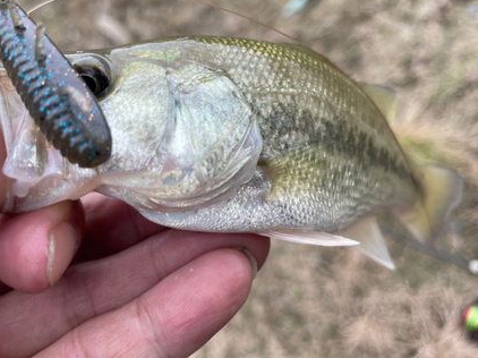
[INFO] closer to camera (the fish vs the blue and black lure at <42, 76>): The blue and black lure.
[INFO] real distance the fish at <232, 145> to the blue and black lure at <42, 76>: 0.05 m.
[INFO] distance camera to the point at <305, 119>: 0.14 m.
